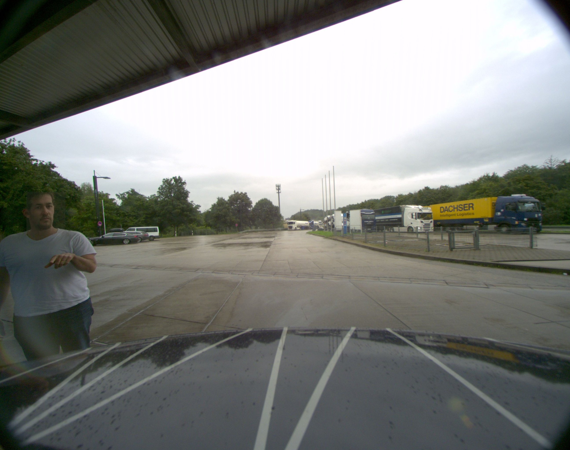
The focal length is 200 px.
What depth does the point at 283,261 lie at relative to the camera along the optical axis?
9163mm

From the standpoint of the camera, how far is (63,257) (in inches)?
62.6

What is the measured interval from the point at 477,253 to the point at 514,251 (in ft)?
5.33

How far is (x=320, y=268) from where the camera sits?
7.56 metres

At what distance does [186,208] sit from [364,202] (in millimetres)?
62685

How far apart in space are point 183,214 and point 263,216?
25.2 m

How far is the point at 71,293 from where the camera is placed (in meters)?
1.49

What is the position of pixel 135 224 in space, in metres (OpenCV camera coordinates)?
(-28.07, -0.55, 37.26)

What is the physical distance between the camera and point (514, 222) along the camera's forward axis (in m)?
19.7

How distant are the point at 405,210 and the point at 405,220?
4.79 ft

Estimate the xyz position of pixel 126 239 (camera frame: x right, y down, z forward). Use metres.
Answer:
(-17.95, 1.38, 22.46)

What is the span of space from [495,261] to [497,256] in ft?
3.99

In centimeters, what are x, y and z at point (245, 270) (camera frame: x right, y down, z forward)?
(-156, 163, 759)

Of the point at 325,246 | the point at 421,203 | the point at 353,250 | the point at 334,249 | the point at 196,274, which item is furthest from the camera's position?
the point at 421,203

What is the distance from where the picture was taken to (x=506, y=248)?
377 inches

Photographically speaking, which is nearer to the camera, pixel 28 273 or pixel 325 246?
pixel 28 273

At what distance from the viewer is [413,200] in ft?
180

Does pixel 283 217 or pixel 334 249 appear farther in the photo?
pixel 283 217

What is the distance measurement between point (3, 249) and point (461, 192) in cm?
5770

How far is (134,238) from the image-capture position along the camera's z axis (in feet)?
75.0

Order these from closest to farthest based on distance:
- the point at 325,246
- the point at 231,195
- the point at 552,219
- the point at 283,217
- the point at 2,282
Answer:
the point at 2,282 → the point at 325,246 → the point at 552,219 → the point at 231,195 → the point at 283,217

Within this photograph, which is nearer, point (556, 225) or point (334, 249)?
point (334, 249)

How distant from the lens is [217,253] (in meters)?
12.7
